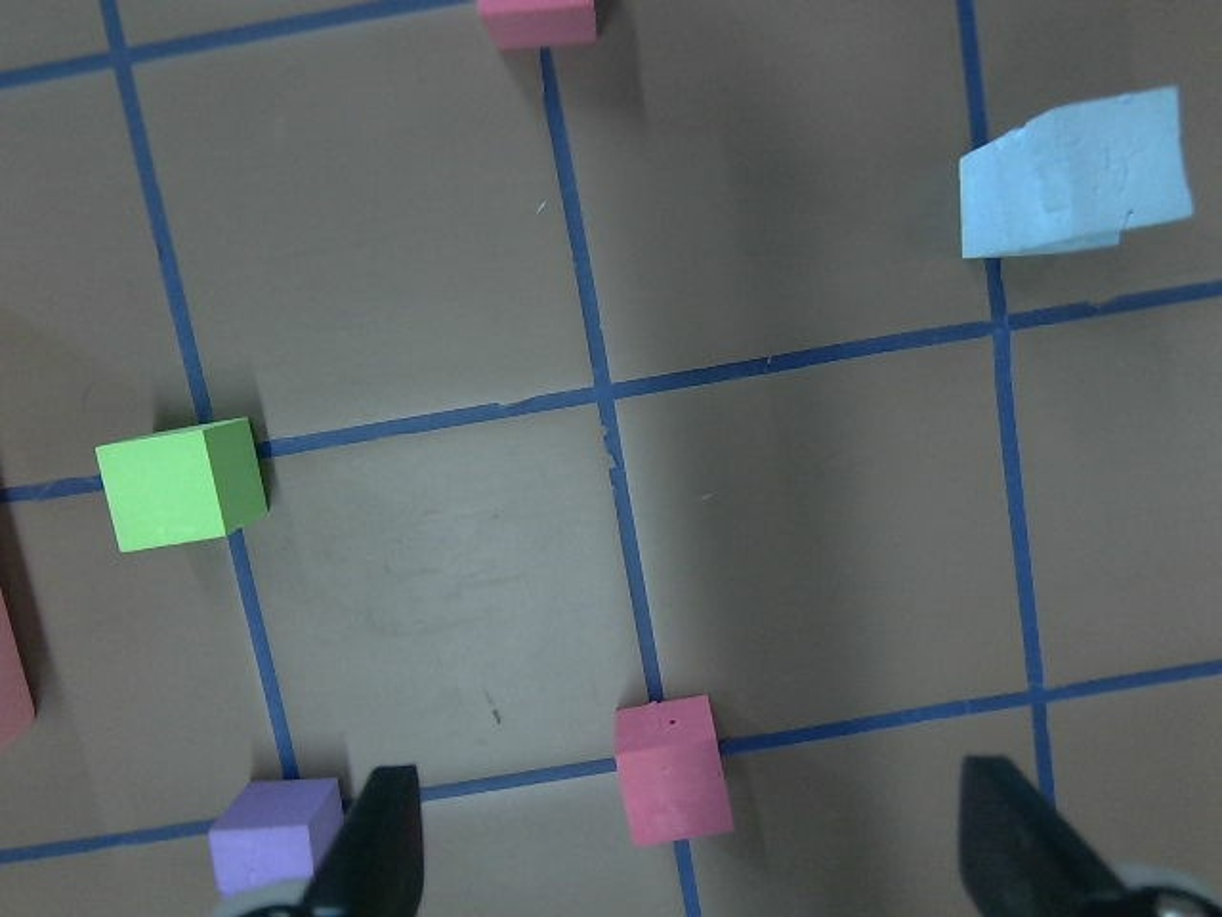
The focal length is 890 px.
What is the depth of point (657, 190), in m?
0.504
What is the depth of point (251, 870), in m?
0.495
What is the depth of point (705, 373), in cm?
51.8
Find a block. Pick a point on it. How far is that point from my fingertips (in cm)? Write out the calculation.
Where the fingertips would meet: pixel (684, 779), depth ≈ 16.0 cm
Block: pixel (180, 486), depth ≈ 46.5 cm
Ahead = object depth - fingertip depth = 46.5 - 16.0 = 30.5 cm
Right of the fingertips ≈ -24.1 cm
Down from the fingertips ≈ -4.5 cm
Straight-line distance = √(ahead² + right² + down²) = √(30.5² + (-24.1)² + (-4.5)²) = 39.1 cm
